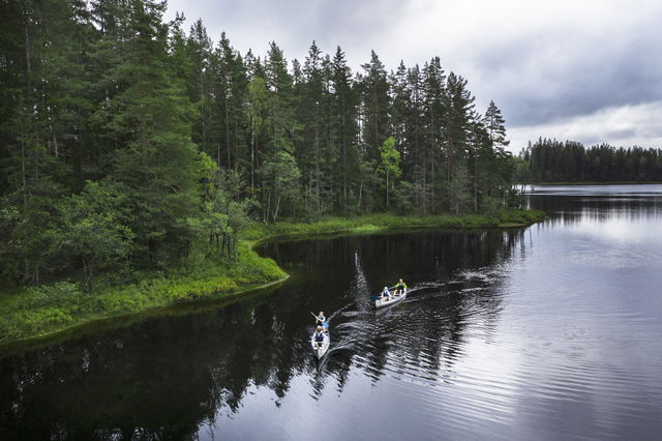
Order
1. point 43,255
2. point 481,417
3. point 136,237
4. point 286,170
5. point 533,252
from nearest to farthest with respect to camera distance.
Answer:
point 481,417, point 43,255, point 136,237, point 533,252, point 286,170

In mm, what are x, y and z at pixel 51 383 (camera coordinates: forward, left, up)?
(18141, 13436, -7823)

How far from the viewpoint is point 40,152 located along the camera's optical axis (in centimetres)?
2519

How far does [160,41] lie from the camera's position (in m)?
30.8

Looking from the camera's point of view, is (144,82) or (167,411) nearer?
(167,411)

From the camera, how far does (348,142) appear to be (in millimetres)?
71500

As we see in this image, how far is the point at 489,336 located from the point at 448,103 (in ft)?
210

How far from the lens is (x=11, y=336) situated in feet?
71.7

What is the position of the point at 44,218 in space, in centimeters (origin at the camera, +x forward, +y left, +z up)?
(2480, 1877, 10)

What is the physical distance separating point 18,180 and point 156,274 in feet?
36.8

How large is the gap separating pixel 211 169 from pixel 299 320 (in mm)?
23489

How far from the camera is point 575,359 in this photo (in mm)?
20312

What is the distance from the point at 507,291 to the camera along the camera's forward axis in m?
32.8

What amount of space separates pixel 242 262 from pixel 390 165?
47.3 meters

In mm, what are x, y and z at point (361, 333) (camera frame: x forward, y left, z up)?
(24453, -1975, -7332)

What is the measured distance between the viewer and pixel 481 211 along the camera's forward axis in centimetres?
7912

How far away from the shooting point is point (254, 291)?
33625 mm

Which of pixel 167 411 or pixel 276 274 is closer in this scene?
pixel 167 411

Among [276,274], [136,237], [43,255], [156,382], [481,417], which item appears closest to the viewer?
[481,417]

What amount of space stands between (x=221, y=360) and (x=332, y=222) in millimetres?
49553

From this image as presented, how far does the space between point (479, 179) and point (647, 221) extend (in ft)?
105

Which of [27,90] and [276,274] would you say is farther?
[276,274]

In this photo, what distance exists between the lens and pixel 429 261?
45344 mm
